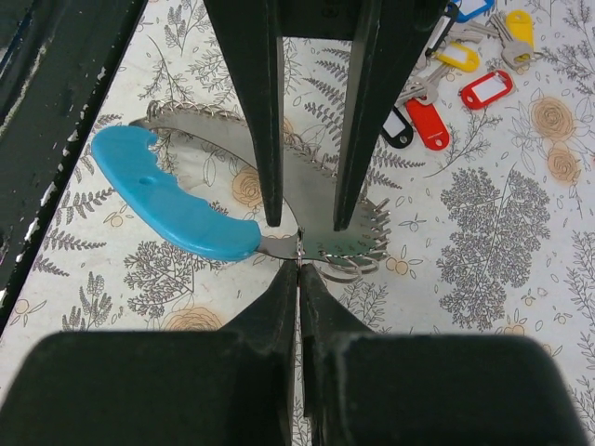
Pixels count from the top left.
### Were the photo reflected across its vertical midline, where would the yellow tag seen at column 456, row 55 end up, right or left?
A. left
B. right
A. left

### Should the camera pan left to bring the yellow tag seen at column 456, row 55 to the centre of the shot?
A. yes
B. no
B. no

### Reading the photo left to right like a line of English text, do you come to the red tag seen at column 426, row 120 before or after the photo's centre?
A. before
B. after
B. after

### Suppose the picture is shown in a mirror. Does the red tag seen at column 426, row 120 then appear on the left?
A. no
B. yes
B. yes

